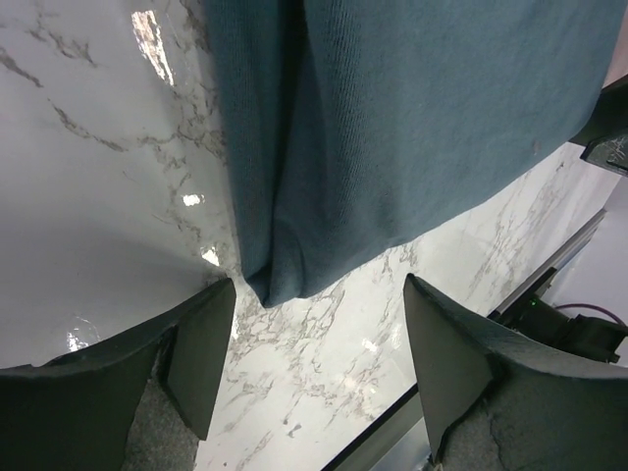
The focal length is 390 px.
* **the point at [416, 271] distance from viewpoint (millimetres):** 269
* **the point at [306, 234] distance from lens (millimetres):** 128
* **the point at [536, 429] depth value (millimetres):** 59
